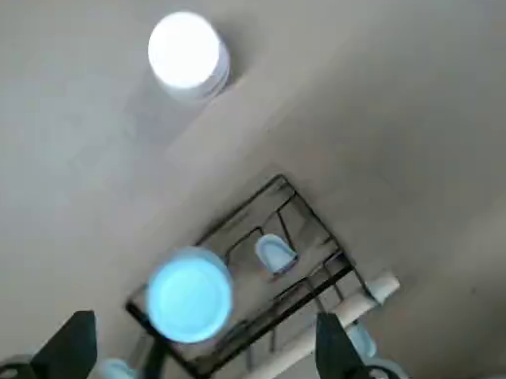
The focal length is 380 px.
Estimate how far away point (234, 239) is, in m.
0.412
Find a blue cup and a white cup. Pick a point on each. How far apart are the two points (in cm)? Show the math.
Blue cup: pixel (192, 295), depth ≈ 24.7 cm
White cup: pixel (188, 51), depth ≈ 29.4 cm
Difference across the image ≈ 17.8 cm
Depth difference = 29.4 - 24.7 = 4.7 cm
Distance = sqrt(difference across the image^2 + depth difference^2) = sqrt(17.8^2 + 4.7^2) = 18.4 cm
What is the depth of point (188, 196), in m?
0.403
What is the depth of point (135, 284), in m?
0.423
